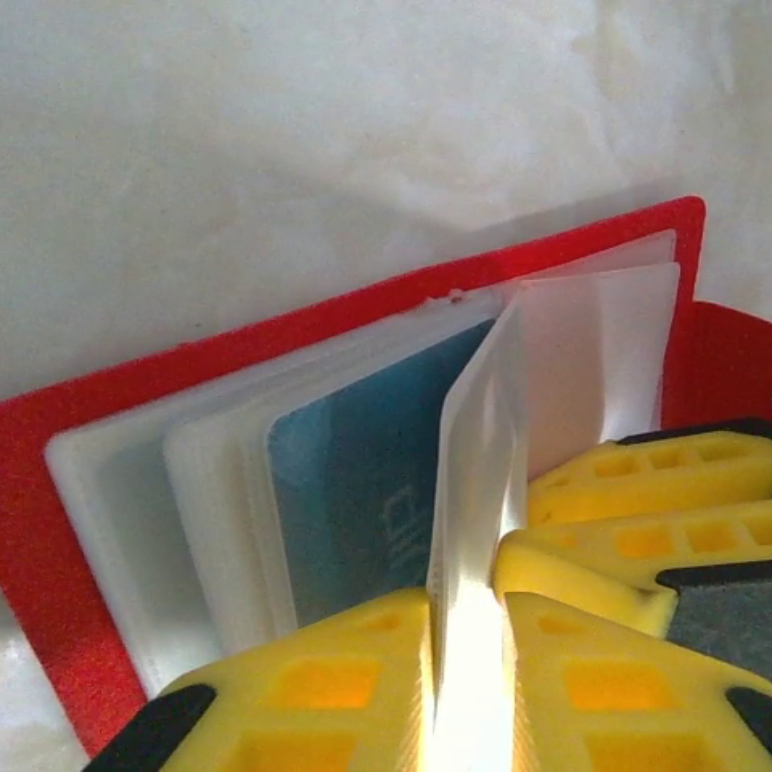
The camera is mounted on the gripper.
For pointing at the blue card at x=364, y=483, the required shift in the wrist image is up.
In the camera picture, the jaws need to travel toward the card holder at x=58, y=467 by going up.
